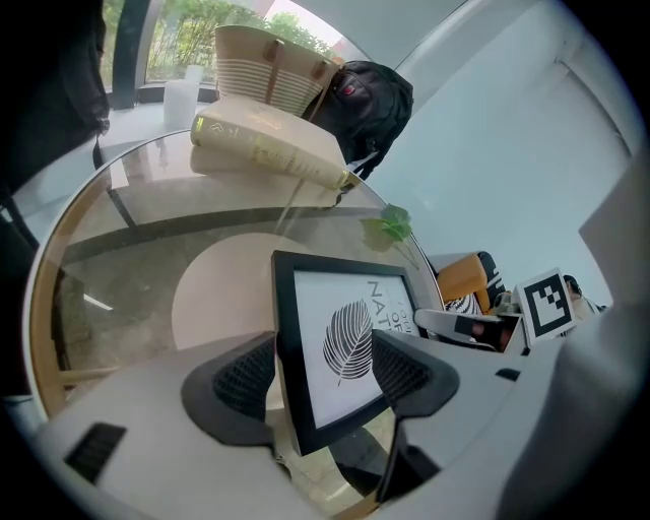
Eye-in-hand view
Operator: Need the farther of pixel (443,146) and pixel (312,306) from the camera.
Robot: pixel (443,146)
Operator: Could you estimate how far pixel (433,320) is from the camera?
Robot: approximately 165 millimeters
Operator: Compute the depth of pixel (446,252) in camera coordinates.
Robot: approximately 1402 millimeters
